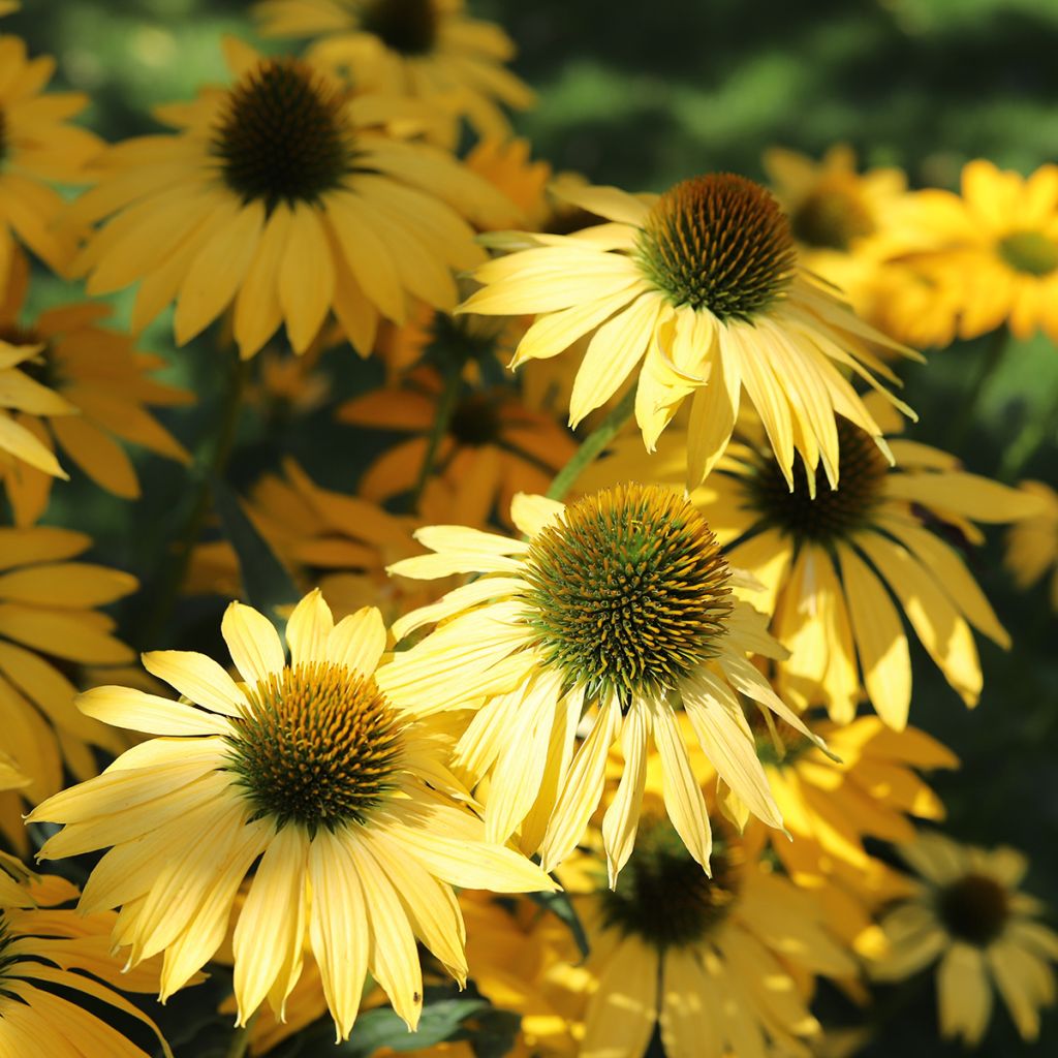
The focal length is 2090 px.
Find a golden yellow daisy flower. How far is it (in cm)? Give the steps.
Position in the image: (282, 811)
Opposite edges: (80, 702), (549, 888)
Size in the image = sqrt((549 - 80)**2 + (888 - 702)**2) = 505 px
Physical size ~ 8.1 cm
Distance from the camera = focal length * physical size / size in the image = 2090 * 8.1 / 505 = 33.5 cm
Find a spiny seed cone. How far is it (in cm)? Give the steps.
Position in the image: (627, 589)
Opposite edges: (621, 702), (635, 486)
Size in the image = sqrt((635 - 621)**2 + (702 - 486)**2) = 216 px
Physical size ~ 3.7 cm
Distance from the camera = focal length * physical size / size in the image = 2090 * 3.7 / 216 = 35.8 cm
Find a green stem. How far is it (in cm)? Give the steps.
Position in the image: (200, 503)
Opposite edges: (149, 648), (247, 360)
Size in the image = sqrt((247 - 149)**2 + (648 - 360)**2) = 304 px
Physical size ~ 6.7 cm
Distance from the camera = focal length * physical size / size in the image = 2090 * 6.7 / 304 = 46.1 cm
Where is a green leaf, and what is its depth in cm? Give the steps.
Position in the image: (254, 557)
Opposite edges: (214, 478), (281, 629)
Size in the image = sqrt((281 - 214)**2 + (629 - 478)**2) = 165 px
Physical size ~ 3.2 cm
Distance from the camera = focal length * physical size / size in the image = 2090 * 3.2 / 165 = 40.5 cm
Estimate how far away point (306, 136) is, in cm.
43.7
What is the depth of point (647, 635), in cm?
35.1
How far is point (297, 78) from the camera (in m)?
0.455
